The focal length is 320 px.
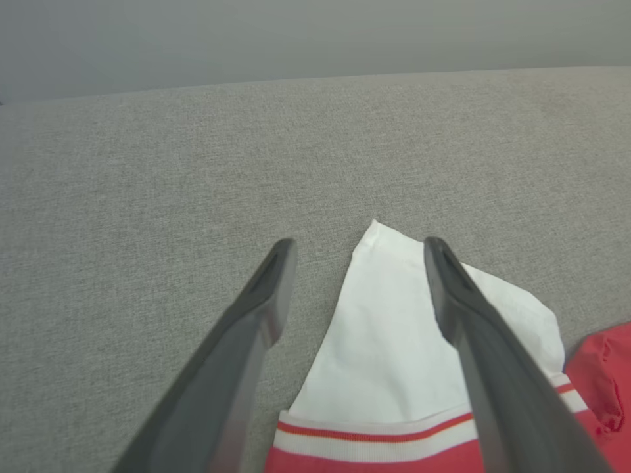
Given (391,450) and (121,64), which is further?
(121,64)

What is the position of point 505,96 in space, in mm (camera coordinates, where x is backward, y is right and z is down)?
(-302, 194, -144)

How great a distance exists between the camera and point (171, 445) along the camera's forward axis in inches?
2.23

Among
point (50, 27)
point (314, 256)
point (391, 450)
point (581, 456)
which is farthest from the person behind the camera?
point (50, 27)

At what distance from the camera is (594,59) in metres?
0.519

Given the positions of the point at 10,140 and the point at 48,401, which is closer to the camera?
the point at 48,401

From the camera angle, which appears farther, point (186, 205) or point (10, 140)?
point (10, 140)

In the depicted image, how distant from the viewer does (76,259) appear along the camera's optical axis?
0.194m

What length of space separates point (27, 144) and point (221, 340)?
25.7 centimetres

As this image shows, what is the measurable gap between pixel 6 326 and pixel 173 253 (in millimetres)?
89

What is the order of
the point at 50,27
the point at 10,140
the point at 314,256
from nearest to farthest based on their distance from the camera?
1. the point at 314,256
2. the point at 10,140
3. the point at 50,27

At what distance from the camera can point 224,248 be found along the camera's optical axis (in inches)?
7.93

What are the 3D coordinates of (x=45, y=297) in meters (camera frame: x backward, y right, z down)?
(-0.184, -0.146, 0.033)

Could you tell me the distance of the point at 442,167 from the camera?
0.242 metres

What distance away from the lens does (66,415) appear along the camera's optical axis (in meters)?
0.162

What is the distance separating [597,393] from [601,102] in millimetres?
320

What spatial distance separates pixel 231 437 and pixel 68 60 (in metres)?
0.569

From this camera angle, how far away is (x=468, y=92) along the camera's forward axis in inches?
11.90

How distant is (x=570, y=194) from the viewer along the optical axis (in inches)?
9.43

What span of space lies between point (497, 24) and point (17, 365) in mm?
639

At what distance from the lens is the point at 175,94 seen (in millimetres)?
275

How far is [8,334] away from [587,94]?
533mm

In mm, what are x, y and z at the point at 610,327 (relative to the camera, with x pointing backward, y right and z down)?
(-194, 200, 63)
